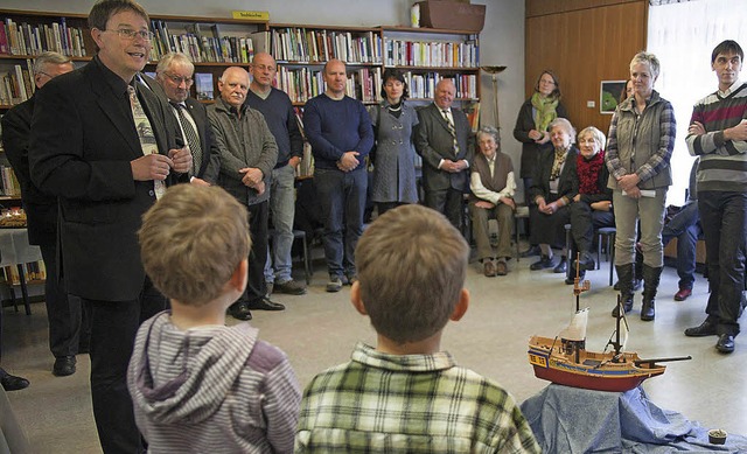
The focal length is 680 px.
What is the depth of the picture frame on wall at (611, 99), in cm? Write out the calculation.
Opposite edges: (611, 80), (611, 114)
Physical size ≈ 31.8 cm
Apparent size = 114 - 80 = 34 px
Depth = focal length × physical size / apparent size = 680 × 31.8 / 34 = 636.0 cm
